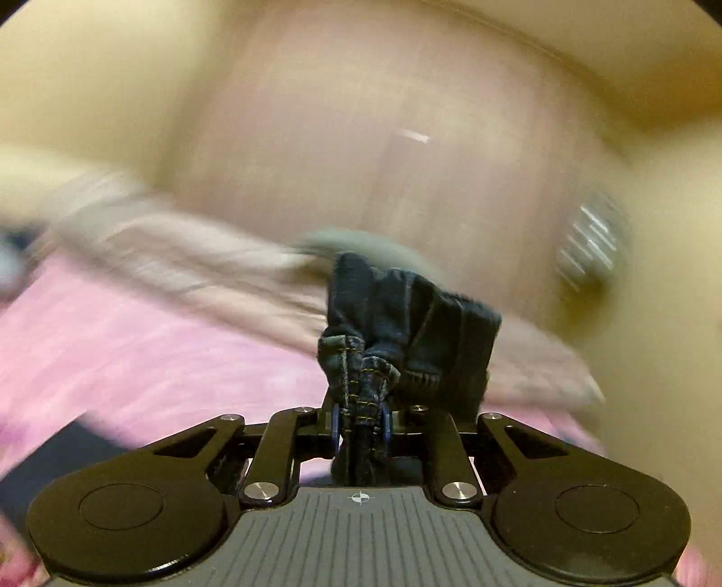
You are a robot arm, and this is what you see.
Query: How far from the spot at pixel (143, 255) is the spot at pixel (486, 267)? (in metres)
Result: Straight line: 1.76 metres.
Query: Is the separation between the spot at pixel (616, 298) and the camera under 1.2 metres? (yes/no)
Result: No
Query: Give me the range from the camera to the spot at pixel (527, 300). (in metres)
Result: About 1.92 metres.
